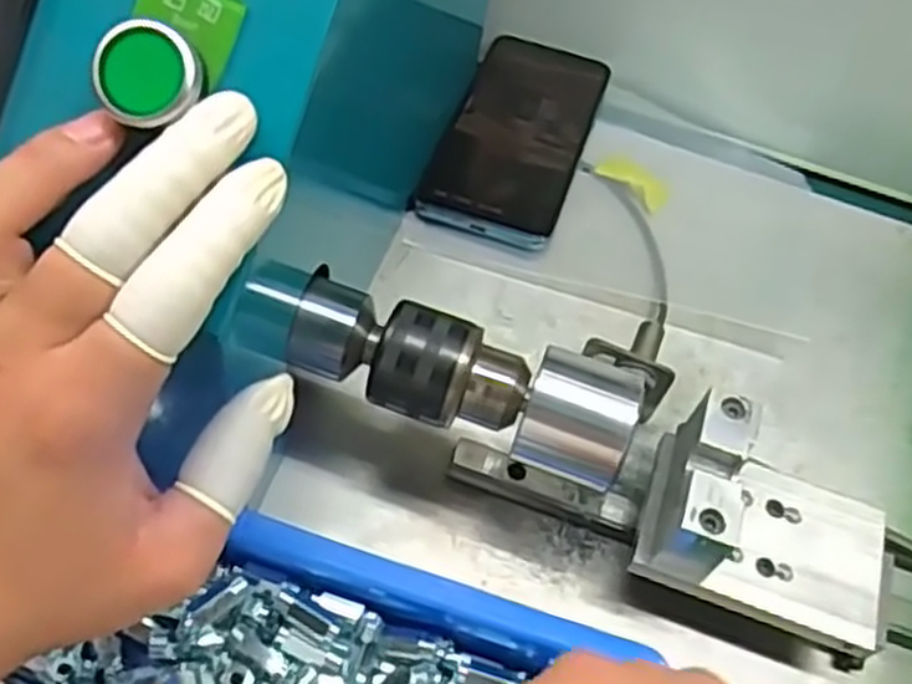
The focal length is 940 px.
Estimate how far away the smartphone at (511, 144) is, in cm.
51.1
